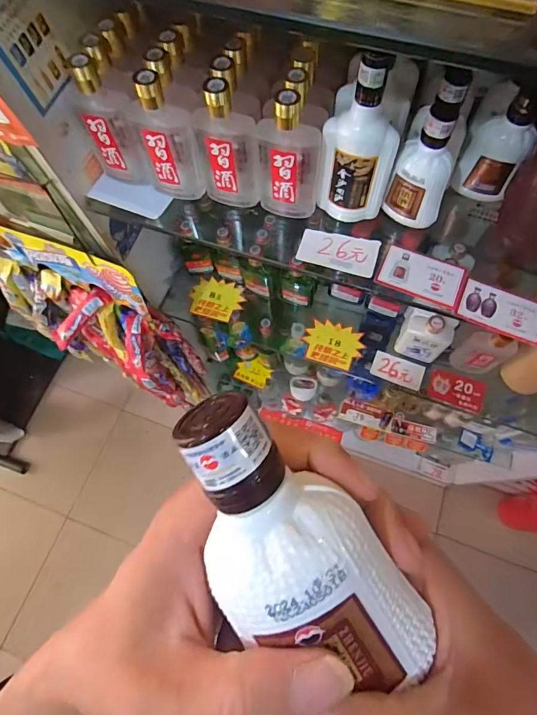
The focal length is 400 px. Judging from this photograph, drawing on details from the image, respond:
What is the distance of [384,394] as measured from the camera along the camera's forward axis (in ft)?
3.292

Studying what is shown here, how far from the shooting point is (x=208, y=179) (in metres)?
0.455

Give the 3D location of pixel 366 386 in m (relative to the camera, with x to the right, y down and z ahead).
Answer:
(0.238, 0.066, 0.970)

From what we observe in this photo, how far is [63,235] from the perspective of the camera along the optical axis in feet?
1.986

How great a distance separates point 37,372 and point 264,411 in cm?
93.0

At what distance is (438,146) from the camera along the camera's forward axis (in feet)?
1.212

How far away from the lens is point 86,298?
64.3 centimetres

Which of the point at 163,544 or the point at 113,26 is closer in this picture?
the point at 163,544

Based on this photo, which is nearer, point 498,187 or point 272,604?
point 272,604

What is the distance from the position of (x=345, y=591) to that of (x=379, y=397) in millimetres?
929

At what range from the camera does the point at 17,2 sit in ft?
1.102

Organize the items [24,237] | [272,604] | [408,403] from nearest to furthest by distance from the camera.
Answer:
[272,604] → [24,237] → [408,403]

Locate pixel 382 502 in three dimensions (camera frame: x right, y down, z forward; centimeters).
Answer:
(4.4, 5.6, 15.8)

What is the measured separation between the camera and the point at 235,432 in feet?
0.388

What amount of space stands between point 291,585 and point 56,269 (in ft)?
2.153

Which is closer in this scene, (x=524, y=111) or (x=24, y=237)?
(x=524, y=111)

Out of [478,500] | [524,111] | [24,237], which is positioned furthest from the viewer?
[478,500]

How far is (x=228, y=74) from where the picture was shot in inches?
14.37

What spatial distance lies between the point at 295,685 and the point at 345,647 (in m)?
0.019

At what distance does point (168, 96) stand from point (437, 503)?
1491 mm

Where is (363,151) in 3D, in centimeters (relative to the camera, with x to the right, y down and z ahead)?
(9.1, -19.8, 37.1)

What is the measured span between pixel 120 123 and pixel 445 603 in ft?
1.576

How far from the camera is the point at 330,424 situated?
1.440 meters
